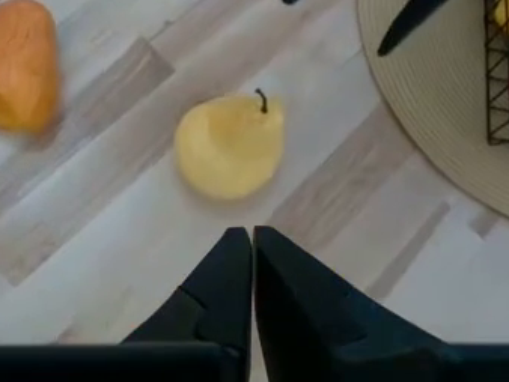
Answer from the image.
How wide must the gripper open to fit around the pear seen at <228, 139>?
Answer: 73mm
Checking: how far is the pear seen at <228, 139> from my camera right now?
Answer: 317mm
